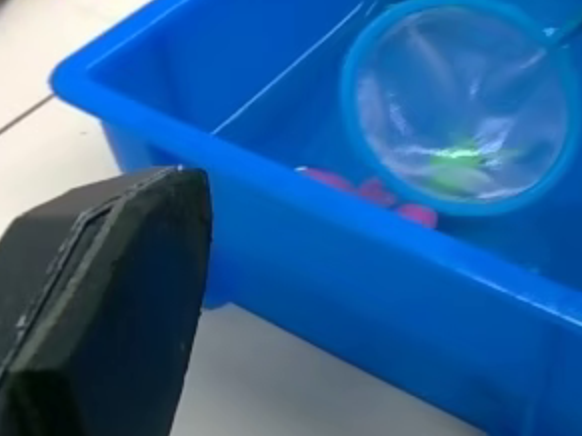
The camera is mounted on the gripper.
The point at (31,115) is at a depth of 13.0 inches.
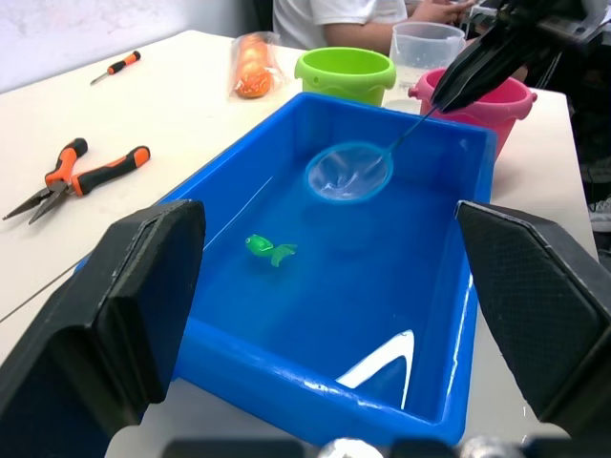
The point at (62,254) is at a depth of 11.6 inches.
